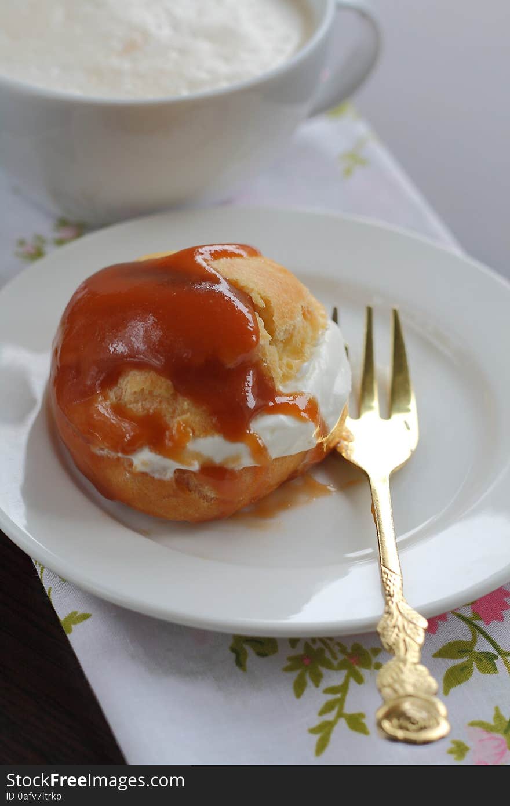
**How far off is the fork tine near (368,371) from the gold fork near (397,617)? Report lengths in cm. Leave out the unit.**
10.9

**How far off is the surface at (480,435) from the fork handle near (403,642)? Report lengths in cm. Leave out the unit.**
9.7

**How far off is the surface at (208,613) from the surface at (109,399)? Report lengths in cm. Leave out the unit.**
6.9

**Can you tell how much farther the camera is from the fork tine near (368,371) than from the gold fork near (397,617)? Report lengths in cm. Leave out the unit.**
8.8

